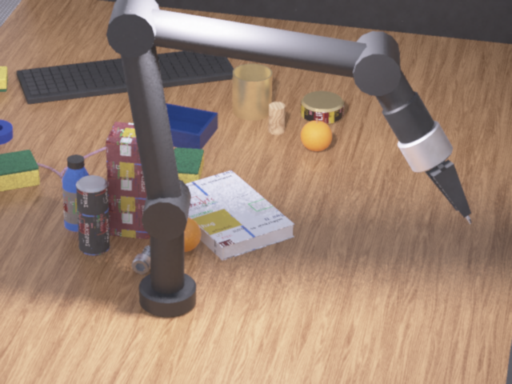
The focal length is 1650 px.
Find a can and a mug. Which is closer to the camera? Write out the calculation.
Can: at (93, 215), depth ~ 276.8 cm
Mug: at (251, 91), depth ~ 320.2 cm
Compare the depths: 276.8 < 320.2
Closer: can
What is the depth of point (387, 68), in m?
2.461
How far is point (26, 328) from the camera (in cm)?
263.4
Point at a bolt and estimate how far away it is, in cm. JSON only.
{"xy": [142, 262], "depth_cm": 275.4}
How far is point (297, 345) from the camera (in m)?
2.609
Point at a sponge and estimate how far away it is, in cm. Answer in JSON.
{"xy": [189, 163], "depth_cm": 302.3}
